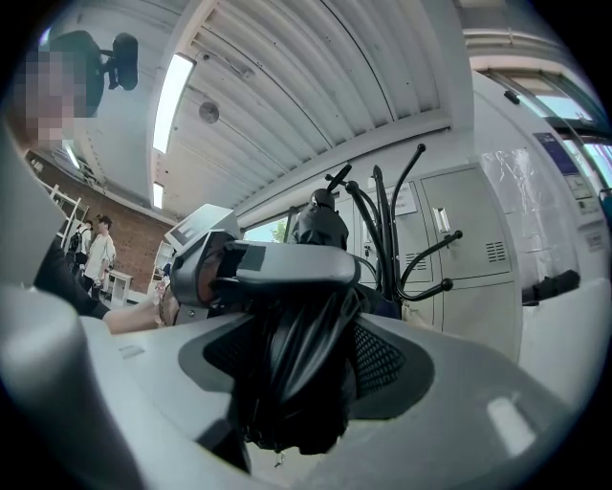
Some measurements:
Give me the range from the camera to point x=197, y=161. Report lengths in millimetres. Roughly is fine. Tell me briefly.

Around 1699 mm.

How far away does point x=293, y=187 sit from the point where this was shot in millimetres? Roughly is fine. Tell me briefly.

That's 1866 mm.

Depth difference? point x=193, y=208 vs. point x=409, y=214. Report lengths in millimetres. Roughly is fine. Tell me briefly.

Point x=193, y=208 is farther by 2533 mm.

Pick the nearer of point x=430, y=224 and point x=429, y=290. Tell me briefly.

It's point x=429, y=290.

Is point x=372, y=250 less than 400 mm away from where the picture was taken?

no

From point x=193, y=208, how far is point x=372, y=250 in millimetres? Roughly is fine. Tell me briefly.

I'd say 3986 mm.

